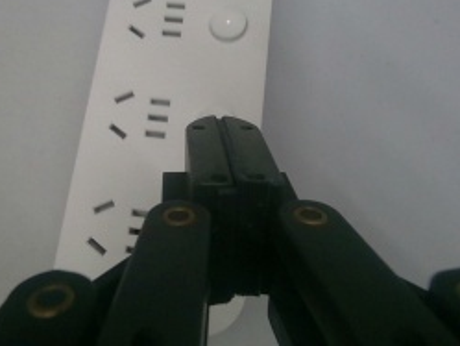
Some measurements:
1. camera frame: the location of the power strip at (181, 58) relative to the round button at (228, 21), as left/right, up/down, forward/back distances?
Left by 0.018 m, down by 0.015 m, back by 0.001 m.
2. Is the round button narrow enough for gripper fingers that max out at 0.027 m?
1: Yes
2: No
1
